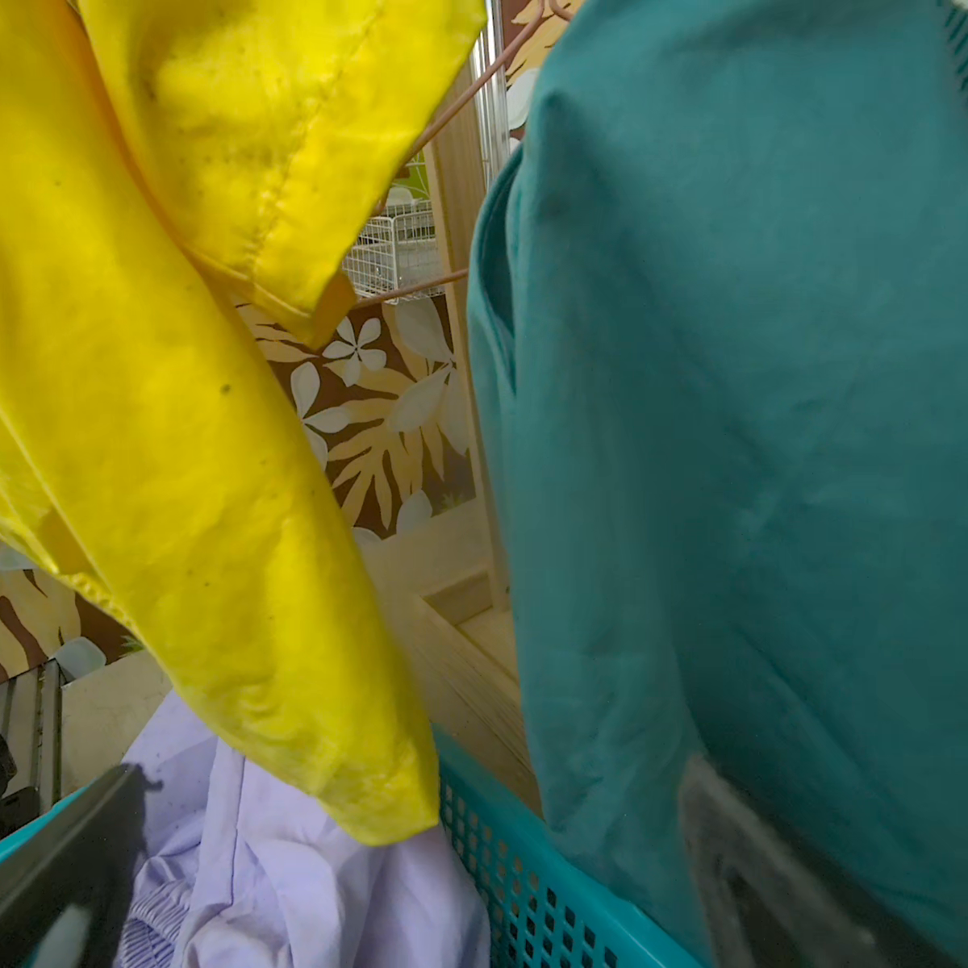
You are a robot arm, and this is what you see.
gripper-frame offset to the turquoise perforated plastic basket at column 561, row 922 (centimeters)? Reply in plain English. You'd move 6.8 centimeters to the right, 19.3 centimeters down and 7.7 centimeters forward.
